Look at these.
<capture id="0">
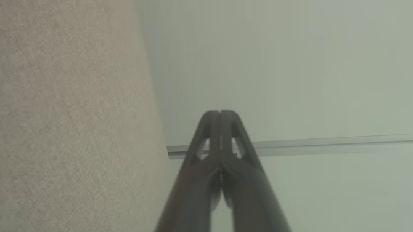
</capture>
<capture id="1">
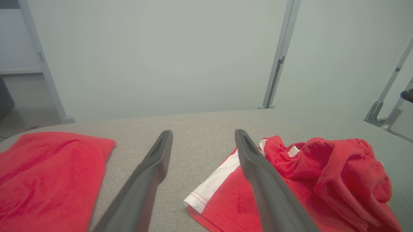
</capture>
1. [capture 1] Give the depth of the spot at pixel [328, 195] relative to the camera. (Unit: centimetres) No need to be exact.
It's roughly 18 cm from the lens.
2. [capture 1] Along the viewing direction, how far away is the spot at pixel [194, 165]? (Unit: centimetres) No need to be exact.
28 cm or so.
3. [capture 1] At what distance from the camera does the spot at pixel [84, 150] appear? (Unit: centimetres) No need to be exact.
Somewhere near 25 cm.
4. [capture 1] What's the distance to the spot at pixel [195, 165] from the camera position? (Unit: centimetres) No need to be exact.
Maybe 28 cm.
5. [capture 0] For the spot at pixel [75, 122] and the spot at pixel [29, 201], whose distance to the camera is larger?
The spot at pixel [75, 122], it's more distant.
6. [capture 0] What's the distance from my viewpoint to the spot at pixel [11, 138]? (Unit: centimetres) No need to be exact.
Maybe 19 cm.
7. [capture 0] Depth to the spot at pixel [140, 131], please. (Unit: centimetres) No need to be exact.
The spot at pixel [140, 131] sits about 41 cm away.
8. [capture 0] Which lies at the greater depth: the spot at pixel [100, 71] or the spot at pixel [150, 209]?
The spot at pixel [150, 209] is farther.
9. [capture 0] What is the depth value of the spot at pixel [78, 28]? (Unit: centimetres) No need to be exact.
It's roughly 26 cm from the lens.
